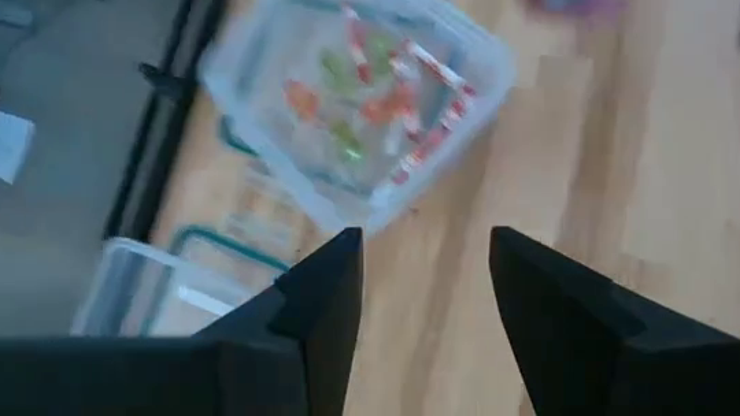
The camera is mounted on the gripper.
Gripper frame: the candy stick located at (x=355, y=28)'s up/down offset from the tool axis in mm? Just the number. Use signs: + is down.
-40
I need to center on the container located at (x=352, y=170). Shift left or right?
left
How far forward must the end effector still travel before its fingertips draw even with the container located at (x=352, y=170) in mm? Just the number.
298
